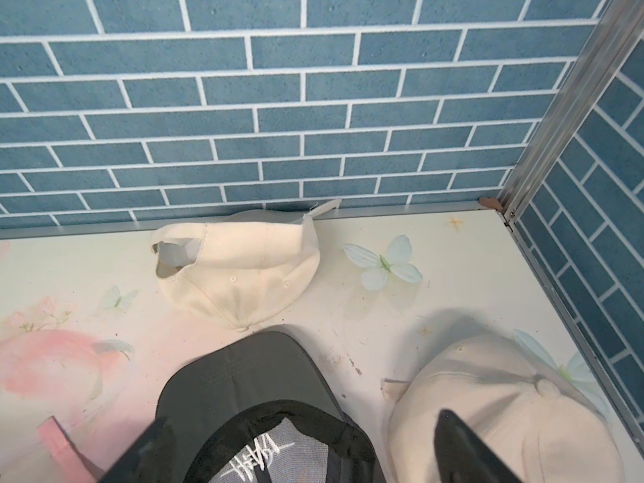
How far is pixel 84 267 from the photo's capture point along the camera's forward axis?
0.474 m

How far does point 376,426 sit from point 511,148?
0.434m

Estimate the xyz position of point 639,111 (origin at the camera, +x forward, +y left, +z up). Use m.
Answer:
(0.428, -0.371, 0.145)

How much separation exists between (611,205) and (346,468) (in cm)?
45.4

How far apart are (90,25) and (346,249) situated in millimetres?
411

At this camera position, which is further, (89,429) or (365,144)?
(365,144)

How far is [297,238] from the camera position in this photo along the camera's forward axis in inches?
14.57

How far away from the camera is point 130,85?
0.389m

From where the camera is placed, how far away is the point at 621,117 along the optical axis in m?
0.448

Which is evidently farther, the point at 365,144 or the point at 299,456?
the point at 365,144

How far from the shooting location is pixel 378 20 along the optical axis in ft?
1.254

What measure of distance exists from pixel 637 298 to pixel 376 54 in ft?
1.393

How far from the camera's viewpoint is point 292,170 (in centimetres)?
52.3

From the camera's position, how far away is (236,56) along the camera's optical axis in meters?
0.387

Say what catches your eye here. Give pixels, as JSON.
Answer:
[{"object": "black mesh cap", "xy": [268, 464]}]

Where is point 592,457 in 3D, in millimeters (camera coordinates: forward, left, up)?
(291, -212, -158)

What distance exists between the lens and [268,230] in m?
0.362
